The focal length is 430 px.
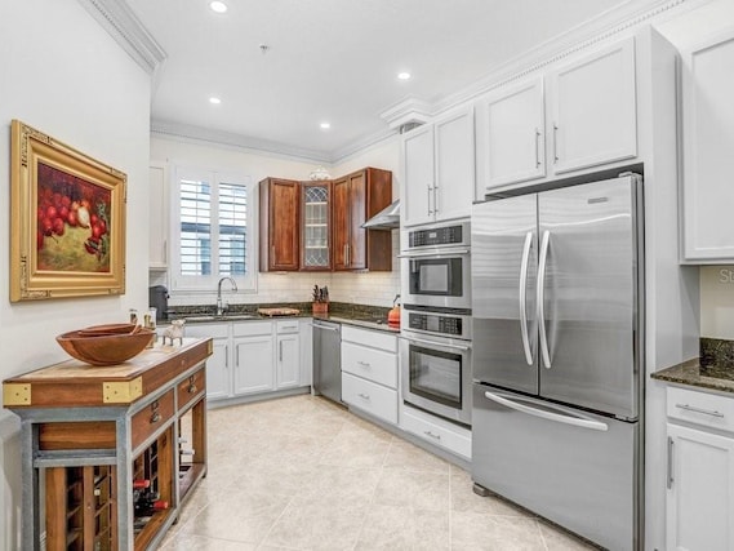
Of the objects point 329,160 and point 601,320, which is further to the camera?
point 329,160

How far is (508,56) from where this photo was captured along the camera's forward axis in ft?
10.6

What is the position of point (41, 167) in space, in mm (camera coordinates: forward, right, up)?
(2005, -1465, 490)

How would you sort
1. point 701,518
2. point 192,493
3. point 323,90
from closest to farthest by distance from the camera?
point 701,518
point 192,493
point 323,90

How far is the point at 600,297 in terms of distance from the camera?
2043mm

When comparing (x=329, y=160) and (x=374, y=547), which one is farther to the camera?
(x=329, y=160)

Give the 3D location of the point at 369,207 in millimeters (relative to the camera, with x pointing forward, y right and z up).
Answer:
(4635, 35, 737)

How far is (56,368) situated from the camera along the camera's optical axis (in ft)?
6.43

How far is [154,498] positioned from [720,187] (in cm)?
335

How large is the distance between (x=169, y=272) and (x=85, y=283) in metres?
2.55

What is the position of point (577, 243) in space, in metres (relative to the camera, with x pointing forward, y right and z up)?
(2.13, 1.06, 0.16)

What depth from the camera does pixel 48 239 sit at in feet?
6.78

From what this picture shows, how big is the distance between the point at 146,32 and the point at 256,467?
3.09 metres

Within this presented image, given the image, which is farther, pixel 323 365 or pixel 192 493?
pixel 323 365

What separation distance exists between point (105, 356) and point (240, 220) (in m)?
3.48

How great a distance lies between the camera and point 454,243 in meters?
3.03

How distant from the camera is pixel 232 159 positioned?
520 centimetres

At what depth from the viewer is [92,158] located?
245 cm

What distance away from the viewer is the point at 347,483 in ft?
9.47

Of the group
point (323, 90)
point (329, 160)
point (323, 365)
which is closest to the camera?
point (323, 90)

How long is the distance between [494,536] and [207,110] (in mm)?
4371

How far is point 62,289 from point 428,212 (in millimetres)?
2337

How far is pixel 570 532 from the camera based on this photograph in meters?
2.20
